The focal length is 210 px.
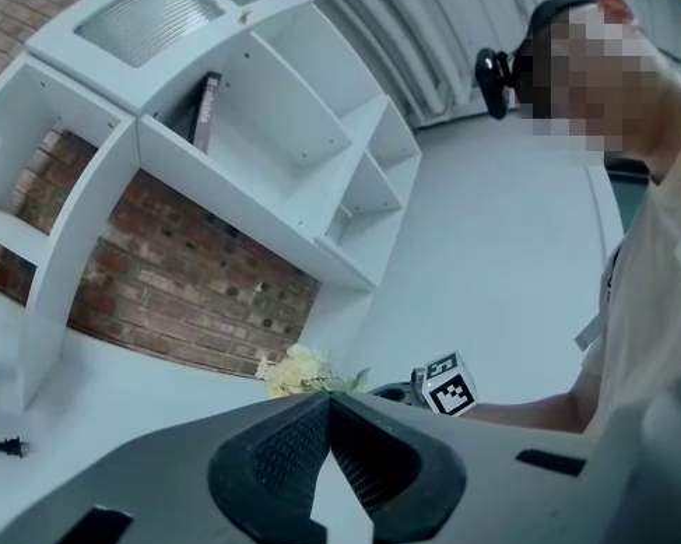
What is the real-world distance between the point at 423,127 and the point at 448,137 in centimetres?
31.2

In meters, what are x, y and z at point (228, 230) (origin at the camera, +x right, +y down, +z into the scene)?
(-0.343, -0.136, 0.598)

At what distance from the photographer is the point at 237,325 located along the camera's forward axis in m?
0.635

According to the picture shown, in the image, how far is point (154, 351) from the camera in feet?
1.456

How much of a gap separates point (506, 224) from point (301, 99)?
3.019ft

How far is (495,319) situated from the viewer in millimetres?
688

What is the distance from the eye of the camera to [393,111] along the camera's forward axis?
67.2cm

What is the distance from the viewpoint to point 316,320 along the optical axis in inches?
29.39

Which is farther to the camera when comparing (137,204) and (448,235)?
(448,235)

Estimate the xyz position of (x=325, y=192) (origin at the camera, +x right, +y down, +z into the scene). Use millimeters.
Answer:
(-36, -199, 512)

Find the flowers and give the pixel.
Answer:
(301,372)

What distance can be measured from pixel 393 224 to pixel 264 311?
0.543 metres

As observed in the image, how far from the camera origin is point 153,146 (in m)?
0.263

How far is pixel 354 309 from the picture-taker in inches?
26.49

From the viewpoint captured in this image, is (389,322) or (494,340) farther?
(389,322)

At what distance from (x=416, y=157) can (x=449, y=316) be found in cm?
66.7

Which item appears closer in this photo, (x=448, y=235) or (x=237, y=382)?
(x=237, y=382)

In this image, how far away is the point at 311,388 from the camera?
27.7 centimetres
